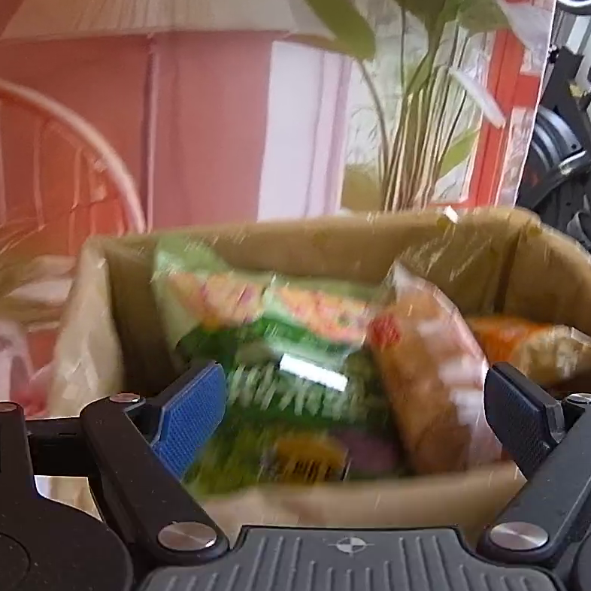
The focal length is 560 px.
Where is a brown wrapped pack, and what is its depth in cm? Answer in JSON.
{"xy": [429, 369], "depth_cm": 24.6}
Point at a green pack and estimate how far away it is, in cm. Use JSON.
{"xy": [288, 360], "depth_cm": 24.7}
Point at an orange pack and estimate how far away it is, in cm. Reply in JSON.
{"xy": [534, 337], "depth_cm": 28.9}
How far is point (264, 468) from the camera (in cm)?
21.9
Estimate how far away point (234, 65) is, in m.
0.440
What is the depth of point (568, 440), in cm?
8.2
